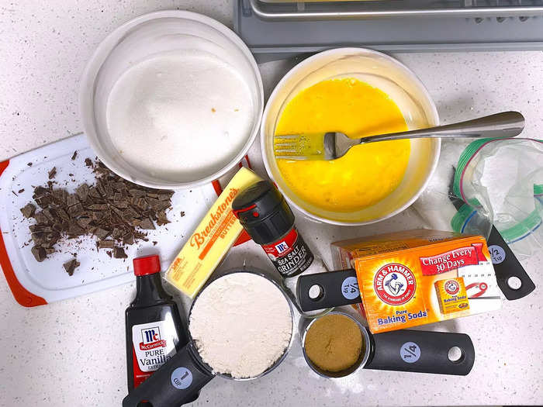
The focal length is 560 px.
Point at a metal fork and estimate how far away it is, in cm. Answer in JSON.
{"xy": [344, 142], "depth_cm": 46.7}
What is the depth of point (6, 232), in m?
0.50
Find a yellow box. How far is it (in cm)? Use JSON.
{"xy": [417, 276], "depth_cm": 40.4}
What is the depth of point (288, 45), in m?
0.45
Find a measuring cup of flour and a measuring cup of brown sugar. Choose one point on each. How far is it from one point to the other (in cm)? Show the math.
Measuring cup of flour: at (225, 338), depth ≈ 47.2 cm
Measuring cup of brown sugar: at (381, 350), depth ≈ 46.2 cm
Difference in the image plane ≈ 13.0 cm
Depth difference = 47.2 - 46.2 = 1.0 cm
Total distance = √(difference in the image plane² + depth difference²) = √(13.0² + 1.0²) = 13.0 cm
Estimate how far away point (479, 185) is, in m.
0.45
